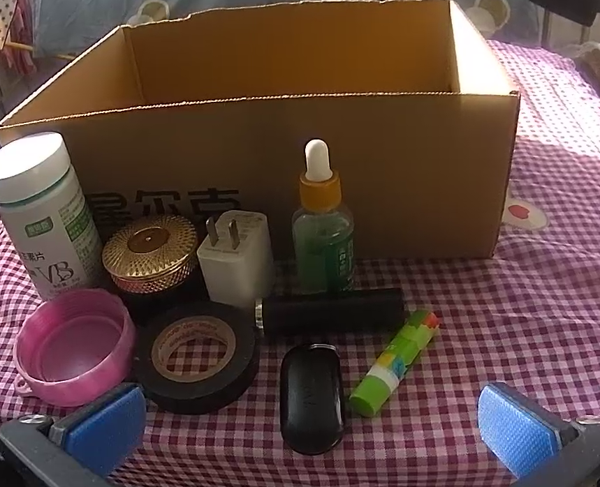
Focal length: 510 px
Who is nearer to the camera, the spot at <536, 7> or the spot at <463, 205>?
The spot at <463, 205> is the nearer one.
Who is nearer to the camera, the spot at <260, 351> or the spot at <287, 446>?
The spot at <287, 446> is the nearer one.
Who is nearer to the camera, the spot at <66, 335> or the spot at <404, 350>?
The spot at <404, 350> is the nearer one.
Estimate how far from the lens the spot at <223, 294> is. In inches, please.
I'd say 10.4 inches.
